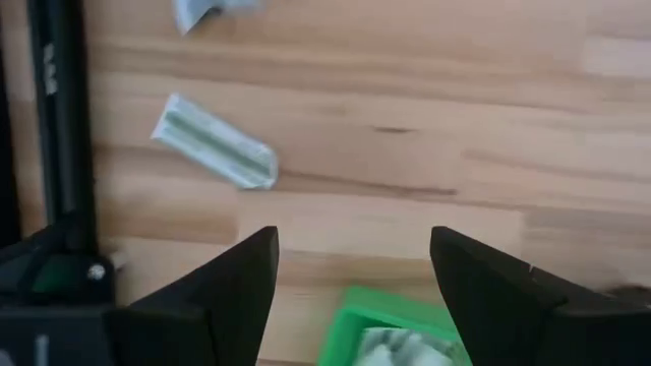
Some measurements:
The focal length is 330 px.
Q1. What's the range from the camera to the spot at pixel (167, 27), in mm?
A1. 211

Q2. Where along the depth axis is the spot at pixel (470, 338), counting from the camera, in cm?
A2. 8.4

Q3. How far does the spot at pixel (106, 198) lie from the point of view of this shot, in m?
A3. 0.233

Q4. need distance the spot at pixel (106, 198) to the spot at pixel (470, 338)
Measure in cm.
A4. 24.7

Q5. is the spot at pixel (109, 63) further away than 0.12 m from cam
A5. yes

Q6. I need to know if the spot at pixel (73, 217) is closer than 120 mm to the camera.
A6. no

